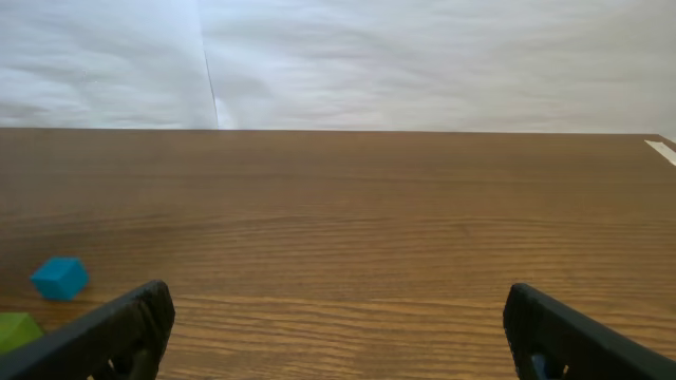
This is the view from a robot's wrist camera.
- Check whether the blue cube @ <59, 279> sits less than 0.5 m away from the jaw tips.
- yes
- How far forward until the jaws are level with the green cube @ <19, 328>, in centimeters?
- 10.2 cm
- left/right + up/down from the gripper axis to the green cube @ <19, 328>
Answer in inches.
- left 9.5 in, then down 5.4 in
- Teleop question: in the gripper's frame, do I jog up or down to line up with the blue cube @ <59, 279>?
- down
